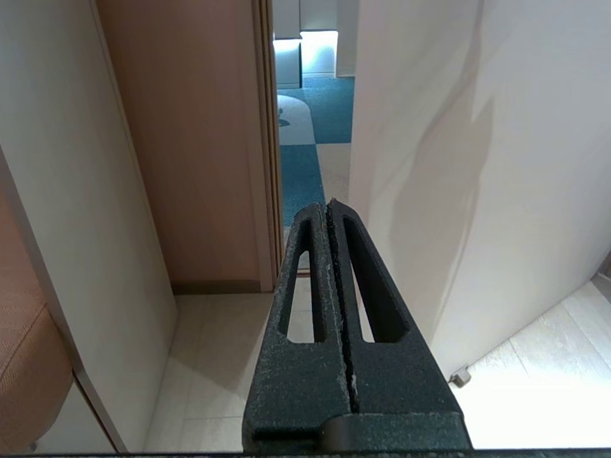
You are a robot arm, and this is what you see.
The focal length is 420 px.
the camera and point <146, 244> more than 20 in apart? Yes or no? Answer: Yes
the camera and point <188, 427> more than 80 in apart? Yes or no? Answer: No
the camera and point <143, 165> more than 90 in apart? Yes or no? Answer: No
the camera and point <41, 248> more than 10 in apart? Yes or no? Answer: Yes
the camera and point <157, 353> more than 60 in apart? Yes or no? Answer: No
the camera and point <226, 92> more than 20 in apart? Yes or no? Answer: Yes
